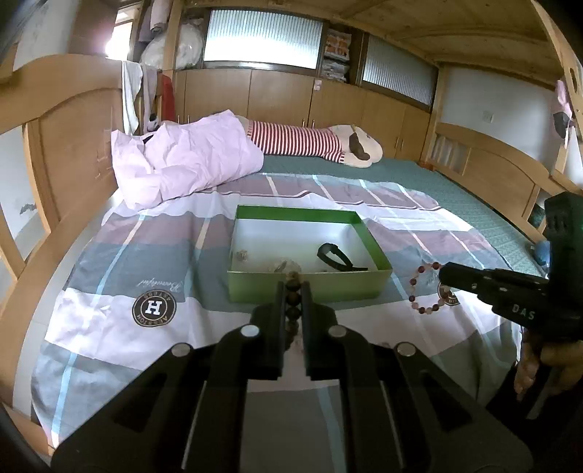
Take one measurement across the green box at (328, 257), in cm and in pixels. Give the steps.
Physical size: about 30.6 cm
Opposite edges: (230, 253), (388, 260)
Apparent size = sqrt((388 - 230)^2 + (260 - 253)^2) = 158 px
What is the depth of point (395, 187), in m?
0.92
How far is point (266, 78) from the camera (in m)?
1.08
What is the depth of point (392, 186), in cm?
91.8
